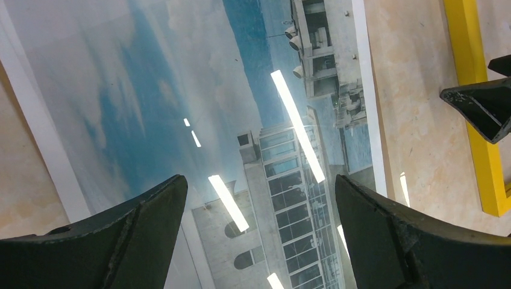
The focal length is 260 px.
- Before grasping the yellow bar at pixel (489,183), should you move the gripper right? Write 1 for yes and 0 for no.
- 1
- If the gripper moves 15 centimetres in the direction it points, is it still short of the yellow bar at pixel (489,183), or not? Write 1 for yes and 0 for no.
- 0
